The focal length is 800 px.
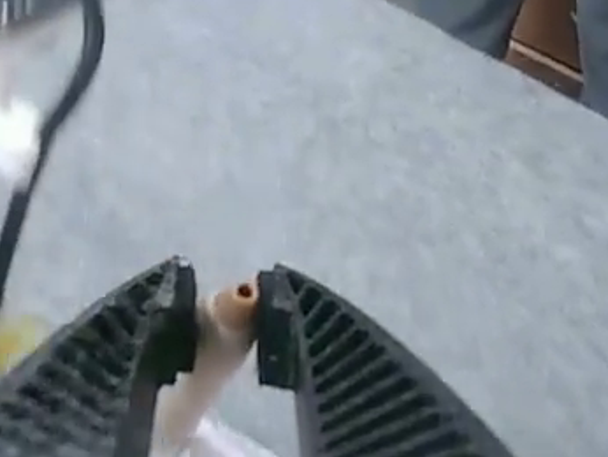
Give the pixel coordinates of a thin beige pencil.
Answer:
(209, 371)

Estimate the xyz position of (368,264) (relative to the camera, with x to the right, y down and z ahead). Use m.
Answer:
(0.034, 0.019, 0.435)

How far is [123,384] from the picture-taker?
100 mm

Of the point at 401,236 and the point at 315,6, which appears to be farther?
the point at 315,6

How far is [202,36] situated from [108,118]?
0.305ft

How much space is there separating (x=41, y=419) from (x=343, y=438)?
0.034 m

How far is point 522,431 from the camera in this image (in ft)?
1.284

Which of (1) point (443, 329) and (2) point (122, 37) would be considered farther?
(2) point (122, 37)

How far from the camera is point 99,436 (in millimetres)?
91

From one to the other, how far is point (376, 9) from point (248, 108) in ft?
0.421

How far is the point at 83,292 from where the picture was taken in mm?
414

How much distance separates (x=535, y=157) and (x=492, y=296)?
0.102 metres

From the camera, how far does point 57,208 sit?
1.444 feet

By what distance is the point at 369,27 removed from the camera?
537 mm

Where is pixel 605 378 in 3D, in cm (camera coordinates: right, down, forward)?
(14.6, 7.2, 40.8)

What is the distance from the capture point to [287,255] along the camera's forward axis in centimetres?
43.4

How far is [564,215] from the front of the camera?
0.460 meters

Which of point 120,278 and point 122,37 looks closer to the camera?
point 120,278
